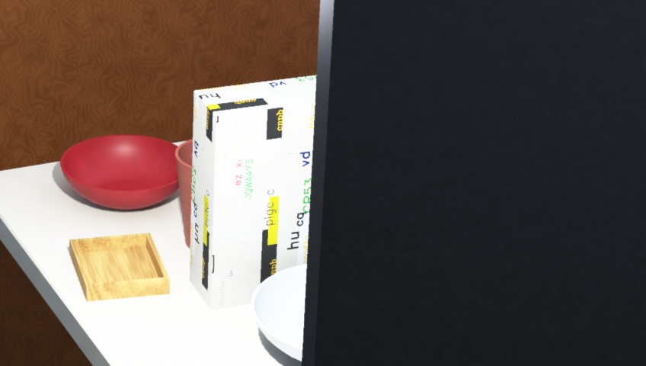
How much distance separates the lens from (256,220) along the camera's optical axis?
2.124 m

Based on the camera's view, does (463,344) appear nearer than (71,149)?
Yes

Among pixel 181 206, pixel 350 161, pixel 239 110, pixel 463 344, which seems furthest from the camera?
pixel 181 206

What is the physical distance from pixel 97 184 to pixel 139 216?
0.080 m

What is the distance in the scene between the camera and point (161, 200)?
2.322 meters

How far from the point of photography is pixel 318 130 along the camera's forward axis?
1.530m

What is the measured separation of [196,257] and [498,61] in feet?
2.216

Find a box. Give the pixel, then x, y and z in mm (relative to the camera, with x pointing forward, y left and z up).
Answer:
(250, 185), at (2104, 69, -3)

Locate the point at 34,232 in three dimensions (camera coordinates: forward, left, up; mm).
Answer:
(2272, 294, -51)

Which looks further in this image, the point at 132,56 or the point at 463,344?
the point at 132,56

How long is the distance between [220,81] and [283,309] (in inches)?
27.10

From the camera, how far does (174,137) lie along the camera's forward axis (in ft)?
9.073

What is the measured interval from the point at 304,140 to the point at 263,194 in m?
0.065

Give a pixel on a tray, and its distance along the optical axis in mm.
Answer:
(119, 267), 2210 mm

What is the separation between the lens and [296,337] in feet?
6.894

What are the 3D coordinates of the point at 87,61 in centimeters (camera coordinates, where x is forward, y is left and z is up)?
(266.5, 28.2, 14.6)

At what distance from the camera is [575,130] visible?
161.7cm

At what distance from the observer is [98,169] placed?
238.3cm

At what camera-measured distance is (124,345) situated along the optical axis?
2.082 metres
